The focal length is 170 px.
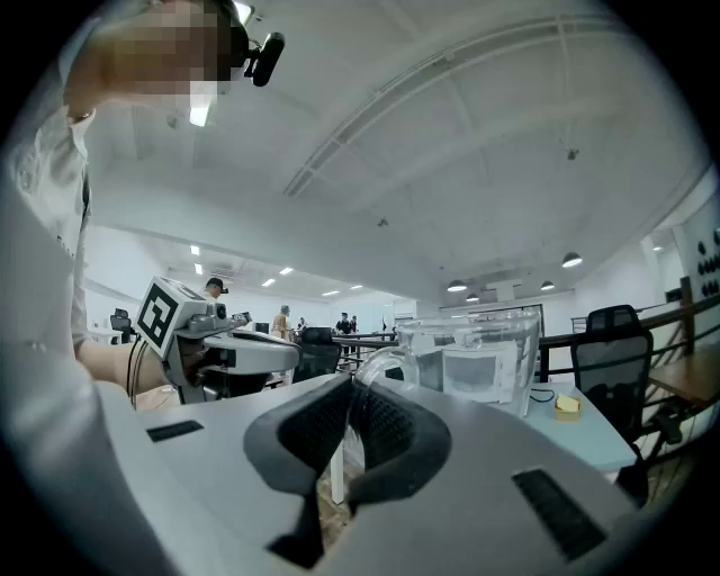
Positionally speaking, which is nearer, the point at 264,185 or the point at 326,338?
the point at 326,338

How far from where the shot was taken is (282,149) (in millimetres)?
1851

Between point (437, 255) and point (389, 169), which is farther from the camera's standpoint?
point (437, 255)

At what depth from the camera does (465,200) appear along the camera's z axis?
2982 millimetres

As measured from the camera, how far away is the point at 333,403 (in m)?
0.08

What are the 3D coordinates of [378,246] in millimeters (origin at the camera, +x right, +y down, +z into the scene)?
(471, -1002, 4048)

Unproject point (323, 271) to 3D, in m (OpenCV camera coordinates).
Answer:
(-0.698, -0.320, 3.261)

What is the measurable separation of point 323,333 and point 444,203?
11.243 feet

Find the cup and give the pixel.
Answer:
(478, 361)

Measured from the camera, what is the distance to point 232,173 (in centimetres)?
202.2

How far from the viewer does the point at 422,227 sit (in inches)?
153.05

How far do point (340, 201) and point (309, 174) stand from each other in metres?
0.90

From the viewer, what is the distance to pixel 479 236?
156.54 inches

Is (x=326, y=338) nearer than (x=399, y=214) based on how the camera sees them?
Yes

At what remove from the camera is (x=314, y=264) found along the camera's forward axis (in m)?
3.13

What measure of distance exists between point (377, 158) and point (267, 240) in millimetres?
2193

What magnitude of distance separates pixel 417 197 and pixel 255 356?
3672 millimetres

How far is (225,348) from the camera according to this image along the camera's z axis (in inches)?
5.54
